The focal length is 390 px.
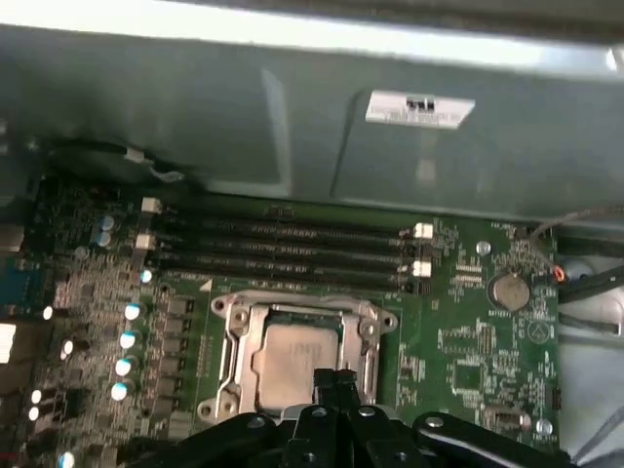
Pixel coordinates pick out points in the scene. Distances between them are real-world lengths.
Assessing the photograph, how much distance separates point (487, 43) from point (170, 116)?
0.112 meters

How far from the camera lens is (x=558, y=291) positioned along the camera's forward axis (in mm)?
228

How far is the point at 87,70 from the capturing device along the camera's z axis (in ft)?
0.391

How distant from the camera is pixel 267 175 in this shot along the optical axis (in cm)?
19.8

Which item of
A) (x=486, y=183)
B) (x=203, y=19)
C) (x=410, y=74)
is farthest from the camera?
(x=486, y=183)

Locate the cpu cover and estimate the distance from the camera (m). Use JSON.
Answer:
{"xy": [236, 344], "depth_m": 0.206}

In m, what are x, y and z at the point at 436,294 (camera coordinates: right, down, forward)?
(0.071, 0.032, 0.217)

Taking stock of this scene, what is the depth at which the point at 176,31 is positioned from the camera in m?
0.077

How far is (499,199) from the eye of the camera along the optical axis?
19.3 centimetres

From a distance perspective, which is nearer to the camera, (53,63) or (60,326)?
(53,63)

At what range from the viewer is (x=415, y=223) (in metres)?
0.221

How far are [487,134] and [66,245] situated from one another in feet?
0.723

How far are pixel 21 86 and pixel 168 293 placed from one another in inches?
4.69

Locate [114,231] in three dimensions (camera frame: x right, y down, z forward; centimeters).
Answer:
(-11.1, -0.4, 21.9)

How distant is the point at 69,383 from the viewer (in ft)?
0.673

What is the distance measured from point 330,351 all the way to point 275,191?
0.301 feet

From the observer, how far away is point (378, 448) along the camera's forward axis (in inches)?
3.58

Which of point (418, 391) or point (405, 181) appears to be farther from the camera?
point (418, 391)
